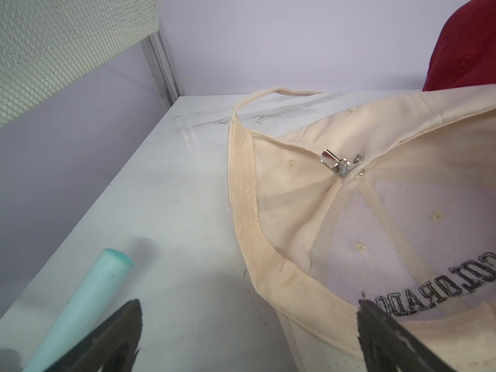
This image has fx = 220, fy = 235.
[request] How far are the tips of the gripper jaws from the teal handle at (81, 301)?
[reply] 12.8 centimetres
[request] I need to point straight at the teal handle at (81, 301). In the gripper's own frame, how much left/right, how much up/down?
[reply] left 11.5 centimetres; down 4.1 centimetres
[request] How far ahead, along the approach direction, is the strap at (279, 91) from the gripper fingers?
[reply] 35.9 centimetres
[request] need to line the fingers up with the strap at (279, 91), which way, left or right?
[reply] right
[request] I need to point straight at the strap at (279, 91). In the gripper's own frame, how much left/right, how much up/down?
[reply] right 4.9 centimetres; up 6.0 centimetres
